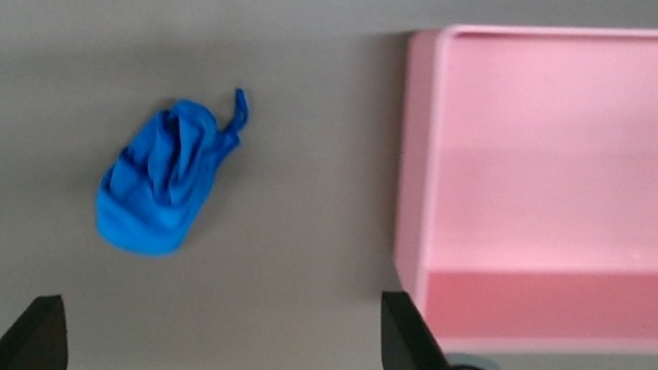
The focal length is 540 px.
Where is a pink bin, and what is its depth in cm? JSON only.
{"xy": [549, 209], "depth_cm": 47.7}
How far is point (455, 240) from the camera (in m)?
0.484
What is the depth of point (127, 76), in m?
0.457
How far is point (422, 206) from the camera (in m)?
0.397
